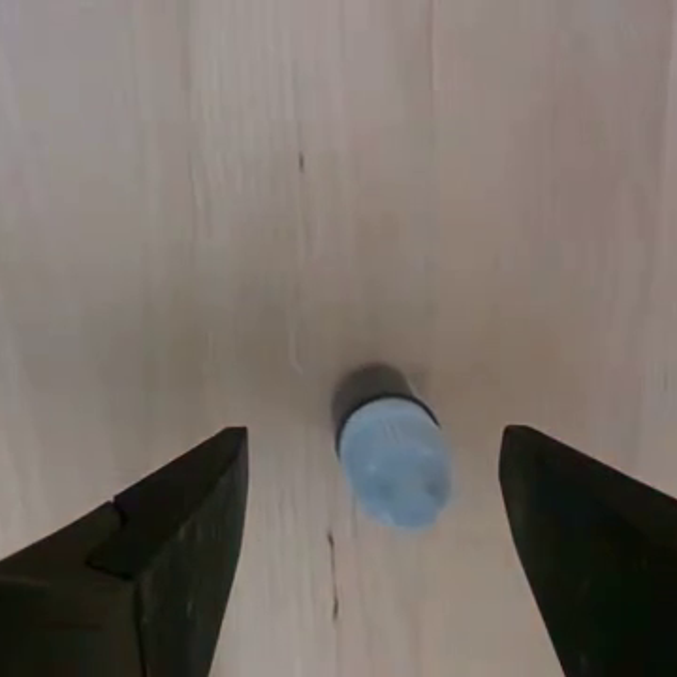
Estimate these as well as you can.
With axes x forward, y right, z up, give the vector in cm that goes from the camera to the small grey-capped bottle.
[9.5, 1.1, -1.7]
